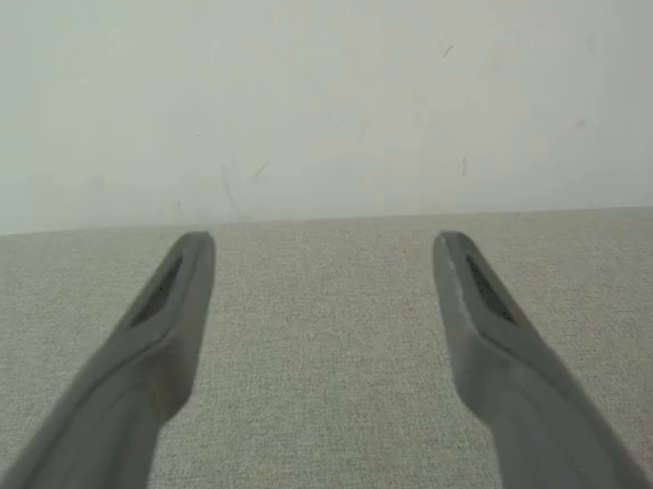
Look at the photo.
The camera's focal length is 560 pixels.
The spot at pixel (148, 69) sits deeper in the scene than the spot at pixel (279, 456), by 0.295 m.
The distance between the camera and the spot at pixel (621, 167) comes out to 0.635 m.
In the depth comparison of the spot at pixel (500, 159) and the spot at pixel (263, 270), the closer one is the spot at pixel (263, 270).
In camera coordinates, the spot at pixel (327, 110) has a depth of 0.590 m.
The z-distance from the camera to the spot at pixel (492, 113) is 0.596 m.
Going straight from the spot at pixel (148, 69) to the spot at pixel (327, 110) covers 0.187 m.
